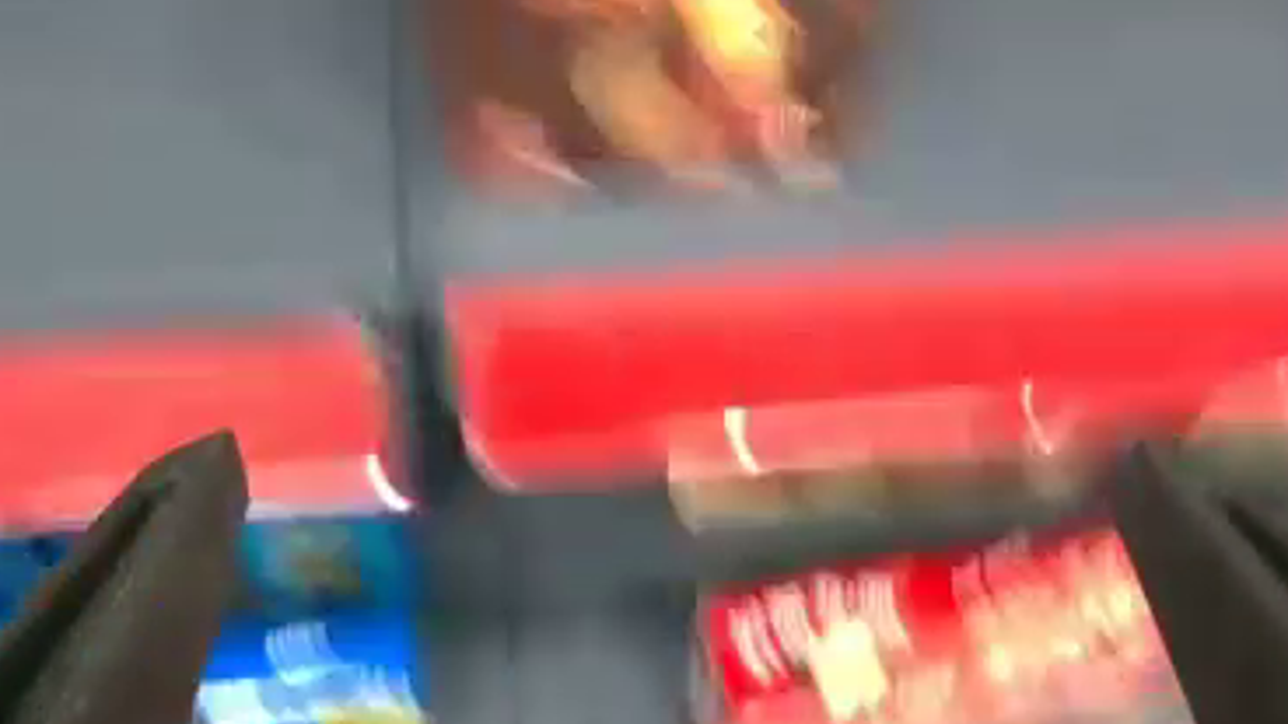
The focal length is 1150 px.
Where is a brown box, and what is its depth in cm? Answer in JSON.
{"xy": [656, 5], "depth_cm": 22.4}
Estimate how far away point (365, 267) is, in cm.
25.7
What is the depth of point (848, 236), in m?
0.26
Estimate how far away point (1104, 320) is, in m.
0.27
